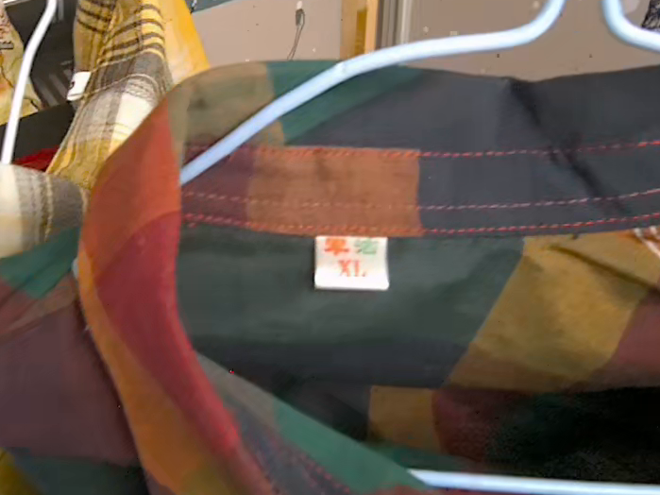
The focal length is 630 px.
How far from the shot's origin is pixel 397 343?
221mm

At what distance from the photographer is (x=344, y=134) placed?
20.8 cm

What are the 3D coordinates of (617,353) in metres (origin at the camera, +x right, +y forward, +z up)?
(0.089, 0.220, -0.031)

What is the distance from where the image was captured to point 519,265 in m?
0.215

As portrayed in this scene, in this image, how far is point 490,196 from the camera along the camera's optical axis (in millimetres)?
212

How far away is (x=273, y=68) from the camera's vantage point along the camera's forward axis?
205mm

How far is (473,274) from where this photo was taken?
215mm

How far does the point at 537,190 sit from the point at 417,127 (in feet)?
0.136

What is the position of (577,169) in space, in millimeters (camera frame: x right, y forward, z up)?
(75, 211, 23)

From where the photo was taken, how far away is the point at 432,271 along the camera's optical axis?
0.214m

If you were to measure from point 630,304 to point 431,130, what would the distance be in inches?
3.15

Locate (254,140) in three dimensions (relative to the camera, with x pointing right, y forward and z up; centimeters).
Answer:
(-2.6, 20.3, 3.3)

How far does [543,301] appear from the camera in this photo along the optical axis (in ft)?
0.712

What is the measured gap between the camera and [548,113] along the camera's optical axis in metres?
0.216
